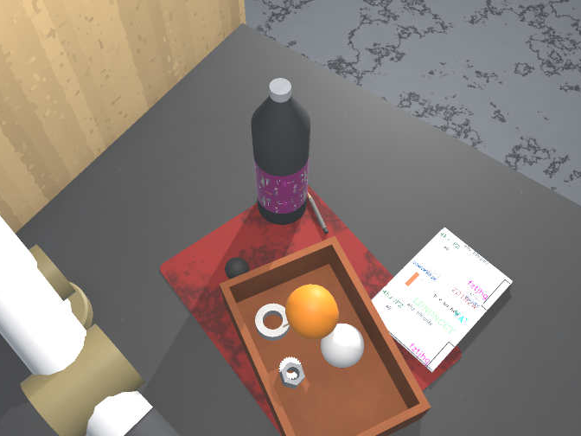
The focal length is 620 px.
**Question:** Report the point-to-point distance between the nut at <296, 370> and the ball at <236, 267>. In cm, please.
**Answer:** About 19.4cm

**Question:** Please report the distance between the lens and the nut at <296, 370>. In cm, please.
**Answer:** About 93.4cm

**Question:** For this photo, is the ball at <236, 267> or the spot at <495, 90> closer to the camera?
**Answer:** The ball at <236, 267>

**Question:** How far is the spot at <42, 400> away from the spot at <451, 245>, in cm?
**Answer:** About 69.6cm

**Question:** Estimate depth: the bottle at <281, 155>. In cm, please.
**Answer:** About 91.3cm

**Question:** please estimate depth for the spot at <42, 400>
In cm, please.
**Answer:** About 63.8cm

